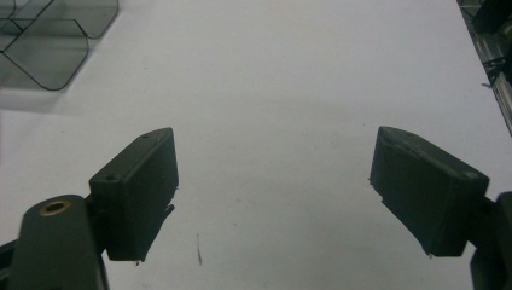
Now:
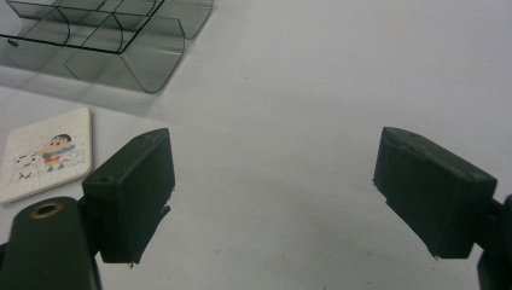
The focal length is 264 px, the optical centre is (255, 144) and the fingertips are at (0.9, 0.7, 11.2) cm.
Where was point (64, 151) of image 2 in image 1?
out of view
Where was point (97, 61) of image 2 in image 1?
out of view
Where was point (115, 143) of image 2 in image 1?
[19, 141]
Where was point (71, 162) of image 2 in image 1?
out of view
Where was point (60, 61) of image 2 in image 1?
out of view
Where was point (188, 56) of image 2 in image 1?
[94, 54]
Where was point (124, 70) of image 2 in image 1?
[15, 70]
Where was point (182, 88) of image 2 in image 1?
[87, 84]
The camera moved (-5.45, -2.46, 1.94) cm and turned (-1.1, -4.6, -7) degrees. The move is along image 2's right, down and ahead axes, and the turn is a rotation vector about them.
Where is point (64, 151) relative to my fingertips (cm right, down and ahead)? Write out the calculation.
Same point in image 1: out of view, so can't triangulate
Depth ≈ 16.7 cm
Right of the camera ≈ -12.3 cm
Down from the camera ≈ 0.5 cm
From the fingertips = (right, down, depth) - fingertips = (-12.3, 0.5, 16.7) - (0.9, 0.7, 11.2) = (-13.2, -0.2, 5.5) cm
Is that point where the fingertips would close? no
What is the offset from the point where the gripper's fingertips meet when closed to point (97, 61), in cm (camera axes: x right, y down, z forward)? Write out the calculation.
Same point in image 1: out of view, so can't triangulate
Depth ≈ 16.3 cm
Right of the camera ≈ -9.9 cm
Down from the camera ≈ -5.2 cm
From the fingertips = (right, down, depth) - fingertips = (-9.9, -5.2, 16.3) - (0.9, 0.7, 11.2) = (-10.8, -5.9, 5.1) cm
Is that point where the fingertips would close? no
